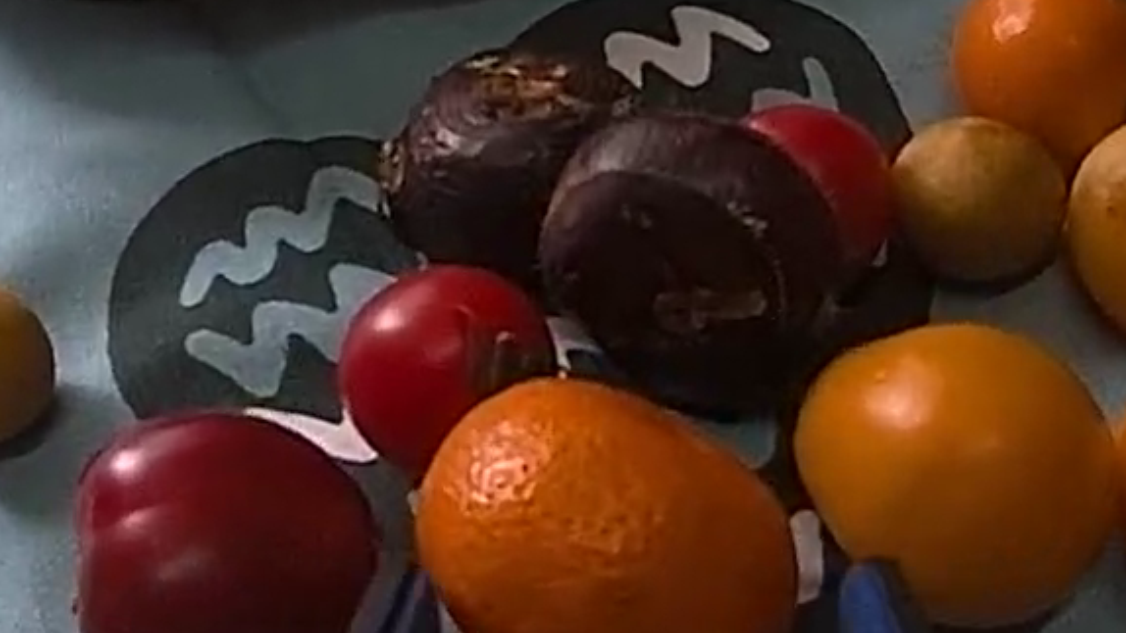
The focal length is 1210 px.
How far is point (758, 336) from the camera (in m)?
0.157
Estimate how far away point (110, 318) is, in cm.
19.0
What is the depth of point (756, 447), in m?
0.171
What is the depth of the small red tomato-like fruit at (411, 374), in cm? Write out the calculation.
Physical size: about 2.9 cm
Edge pixels: (351, 421), (520, 290)
Size in pixels = sqrt((520 - 351)^2 + (421 - 290)^2) = 214 px
Depth = focal length * physical size / size in pixels = 1210 * 2.9 / 214 = 16.4 cm
